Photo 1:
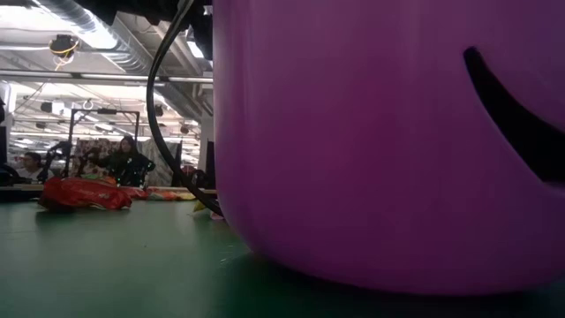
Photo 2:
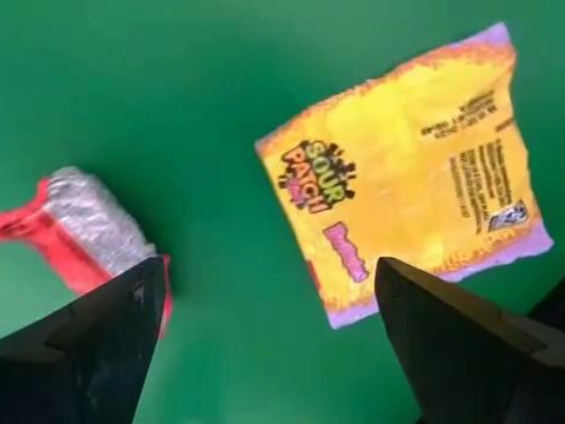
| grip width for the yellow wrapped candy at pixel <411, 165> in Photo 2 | 7.6 cm. |
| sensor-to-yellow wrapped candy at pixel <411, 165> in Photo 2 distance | 11.9 cm. |
